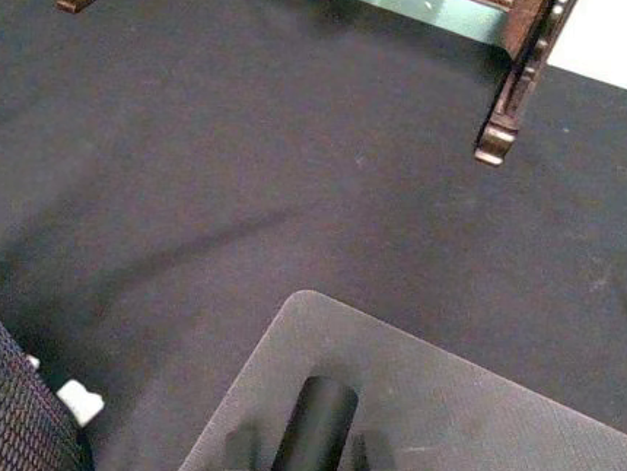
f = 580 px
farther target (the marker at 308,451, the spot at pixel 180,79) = the spot at pixel 180,79
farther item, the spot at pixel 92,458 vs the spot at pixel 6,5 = the spot at pixel 6,5
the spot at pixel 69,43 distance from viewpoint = 12.2 inches
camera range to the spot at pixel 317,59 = 12.6 inches
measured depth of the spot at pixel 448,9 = 13.6 inches
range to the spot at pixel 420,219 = 10.0 inches
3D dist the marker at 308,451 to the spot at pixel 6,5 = 12.1 inches
